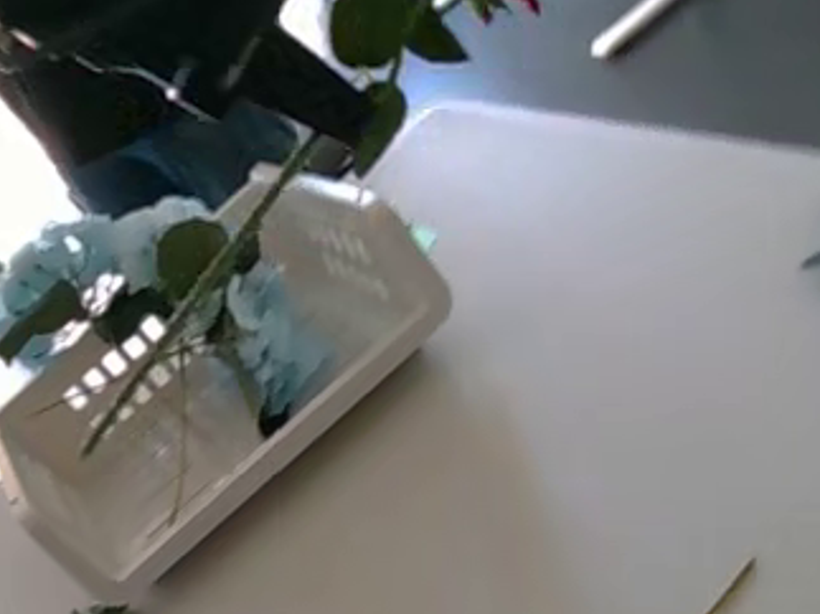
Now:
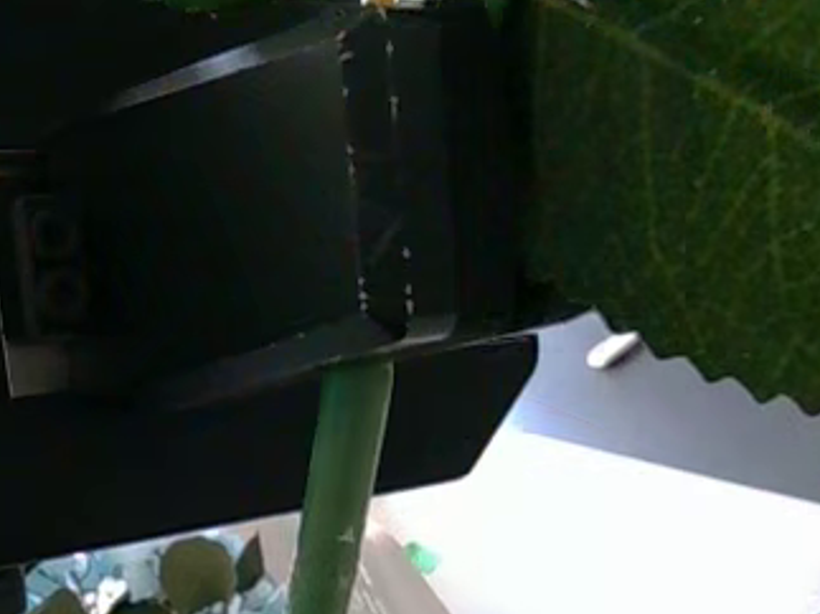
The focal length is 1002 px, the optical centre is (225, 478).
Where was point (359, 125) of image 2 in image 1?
moved
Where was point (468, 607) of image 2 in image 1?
[464, 280]
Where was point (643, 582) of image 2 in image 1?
[639, 241]
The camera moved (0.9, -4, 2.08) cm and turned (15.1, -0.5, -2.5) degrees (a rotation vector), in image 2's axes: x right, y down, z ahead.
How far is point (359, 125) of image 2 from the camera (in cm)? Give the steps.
In image 1: it moved, so can't triangulate
Estimated depth: about 6.7 cm
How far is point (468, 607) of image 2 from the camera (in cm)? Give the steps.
In image 1: (464, 280)
Lens distortion: small
Corrected for the turn = (464, 280) rotated by (-15.1, 0.5, 2.5) degrees = (472, 557)
Parallax in y = 557 - 607 = -50 px
Pixels from centre = 557 - 478 = 79 px
Depth = (focal length * move down - pixels from centre * move ahead) / parallax = (1002 * (-4) - 79 * 2.08) / (-50) = (-4008 - 164.32) / (-50) = -4172.32 / (-50) = 83.4 cm
